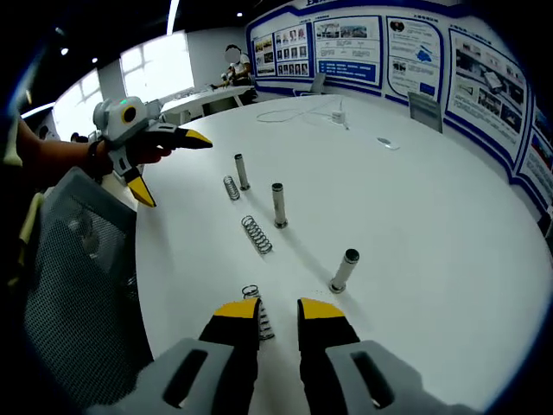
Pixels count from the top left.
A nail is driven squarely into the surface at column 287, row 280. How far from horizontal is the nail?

Approximately 90°

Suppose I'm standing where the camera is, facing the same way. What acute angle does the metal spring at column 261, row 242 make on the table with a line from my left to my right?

Approximately 60°

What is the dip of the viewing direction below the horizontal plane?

Approximately 43°

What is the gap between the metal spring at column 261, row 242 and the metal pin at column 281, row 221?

Approximately 18 mm

